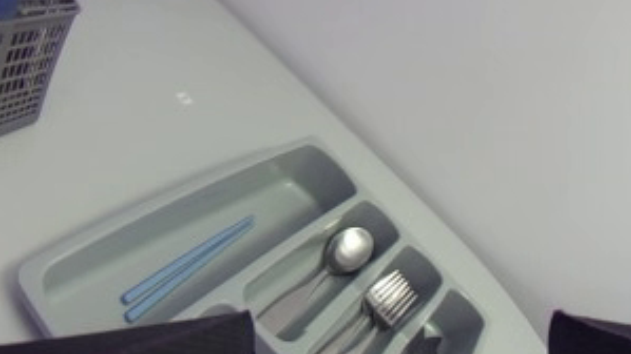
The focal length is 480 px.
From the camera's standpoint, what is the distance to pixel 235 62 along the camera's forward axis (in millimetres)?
677

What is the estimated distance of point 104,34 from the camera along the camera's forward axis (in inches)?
20.85

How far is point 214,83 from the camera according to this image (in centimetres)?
60.2

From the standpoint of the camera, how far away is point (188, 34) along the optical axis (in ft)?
2.14

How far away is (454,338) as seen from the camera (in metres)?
0.47

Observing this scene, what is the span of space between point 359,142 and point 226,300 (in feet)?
1.49

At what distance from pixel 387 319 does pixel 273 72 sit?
426 millimetres

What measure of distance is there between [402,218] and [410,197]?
0.07 meters

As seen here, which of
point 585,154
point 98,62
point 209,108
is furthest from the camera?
point 585,154

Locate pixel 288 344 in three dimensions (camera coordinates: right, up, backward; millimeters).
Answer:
(-22, -117, -324)

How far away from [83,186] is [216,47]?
1.200 ft

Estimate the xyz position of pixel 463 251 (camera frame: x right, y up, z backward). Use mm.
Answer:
(218, -112, -684)

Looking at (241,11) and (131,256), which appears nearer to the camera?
(131,256)

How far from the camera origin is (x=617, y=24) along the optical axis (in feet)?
1.75

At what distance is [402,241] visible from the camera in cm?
48.7

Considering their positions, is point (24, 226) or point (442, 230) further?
point (442, 230)

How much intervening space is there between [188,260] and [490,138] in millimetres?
476

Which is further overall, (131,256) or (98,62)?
(98,62)

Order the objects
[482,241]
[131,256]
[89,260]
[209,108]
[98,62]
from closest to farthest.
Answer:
1. [89,260]
2. [131,256]
3. [98,62]
4. [209,108]
5. [482,241]

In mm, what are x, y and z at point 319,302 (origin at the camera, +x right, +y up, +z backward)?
(2, -115, -433)

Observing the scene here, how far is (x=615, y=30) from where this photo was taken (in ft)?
1.77

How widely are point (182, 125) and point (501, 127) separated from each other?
1.433 ft

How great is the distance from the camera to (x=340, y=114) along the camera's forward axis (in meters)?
0.77
